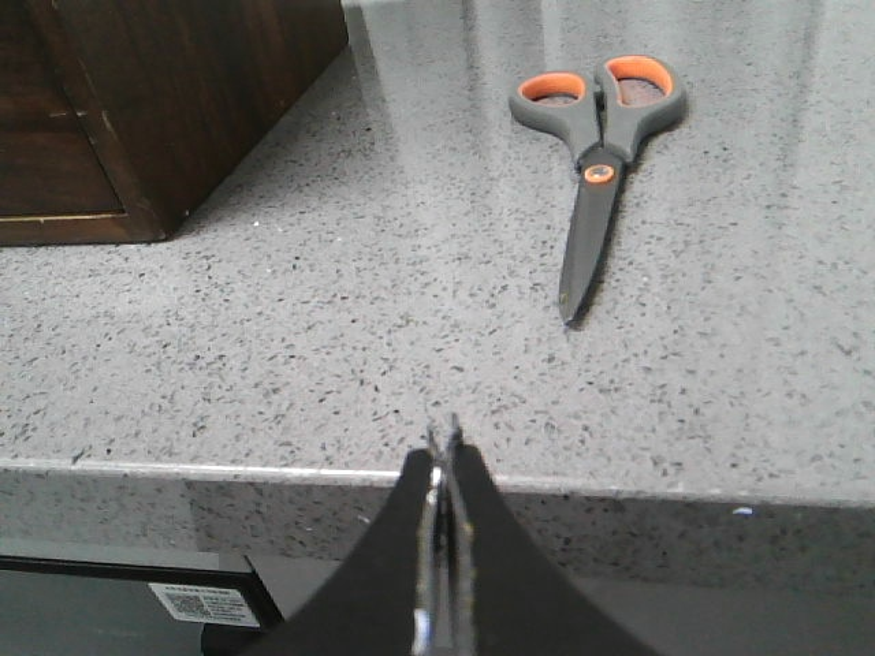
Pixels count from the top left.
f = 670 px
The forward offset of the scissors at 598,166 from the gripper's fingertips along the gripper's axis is 16.8 centimetres.
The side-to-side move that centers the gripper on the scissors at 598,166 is 6.3 centimetres right.
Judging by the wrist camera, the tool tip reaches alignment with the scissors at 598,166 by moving up.
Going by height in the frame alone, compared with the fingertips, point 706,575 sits lower.
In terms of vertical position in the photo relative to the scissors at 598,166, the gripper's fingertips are further down.
